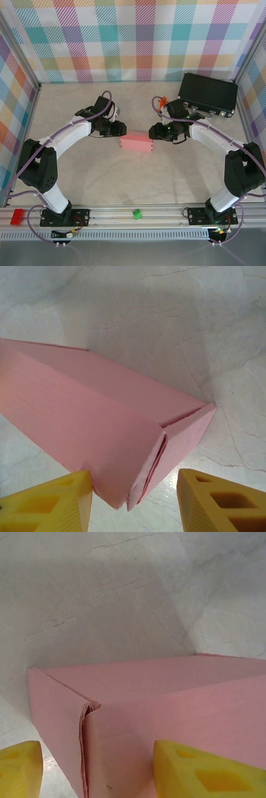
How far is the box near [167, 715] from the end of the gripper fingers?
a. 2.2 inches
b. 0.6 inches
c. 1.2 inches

c

